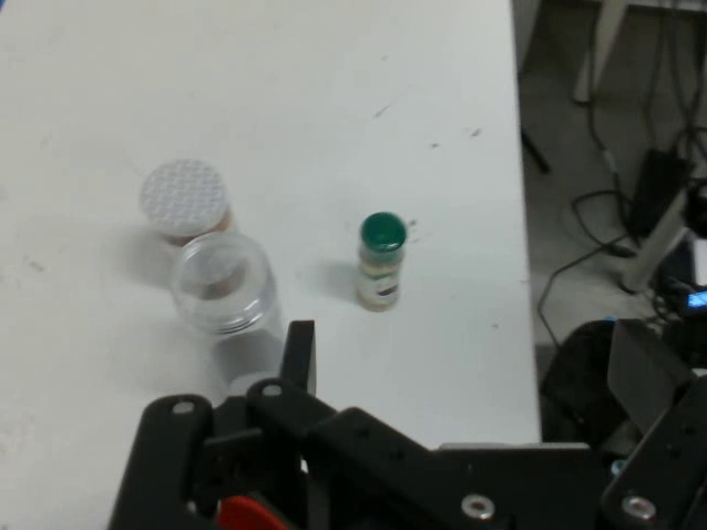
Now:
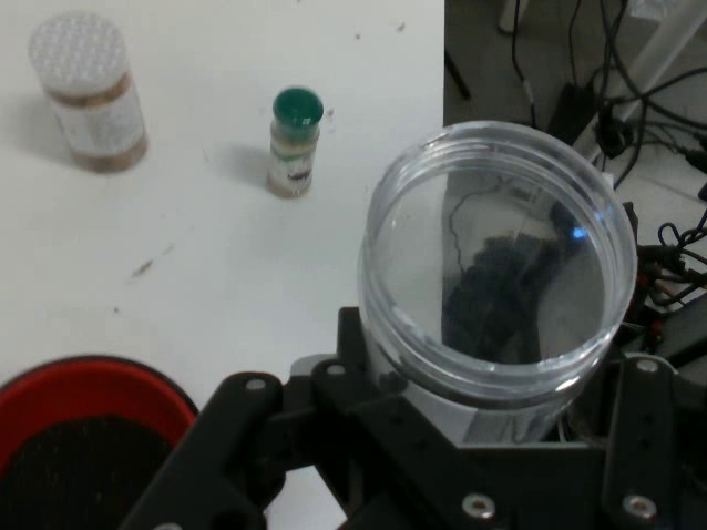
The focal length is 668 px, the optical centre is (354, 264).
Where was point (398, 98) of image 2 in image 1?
[478, 202]
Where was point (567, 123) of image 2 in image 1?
[653, 191]
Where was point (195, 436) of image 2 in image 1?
on the gripper
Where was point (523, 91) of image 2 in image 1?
[604, 161]
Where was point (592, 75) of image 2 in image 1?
[675, 140]
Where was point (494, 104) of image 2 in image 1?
[574, 177]
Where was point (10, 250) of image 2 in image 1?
[125, 374]
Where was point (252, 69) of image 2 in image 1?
[337, 186]
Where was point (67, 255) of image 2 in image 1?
[175, 377]
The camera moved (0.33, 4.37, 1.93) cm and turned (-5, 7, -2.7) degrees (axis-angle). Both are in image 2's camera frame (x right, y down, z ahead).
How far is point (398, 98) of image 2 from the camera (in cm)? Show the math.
In image 1: (478, 202)
Lens distortion: small
Corrected for the turn = (478, 202) rotated by (5, -7, 2.7) degrees = (400, 148)
Parallax in y = 148 - 98 = 50 px
Pixels from centre = 148 - 264 = -116 px
Depth = (focal length * move down - pixels from centre * move ahead) / parallax = (668 * 4.37 - (-116) * 1.93) / 50 = (2919.16 - (-223.88)) / 50 = 3143.04 / 50 = 62.9 cm
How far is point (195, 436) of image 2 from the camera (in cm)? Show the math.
In image 1: it moves with the camera, so can't triangulate
Depth by eye ≈ 12.2 cm
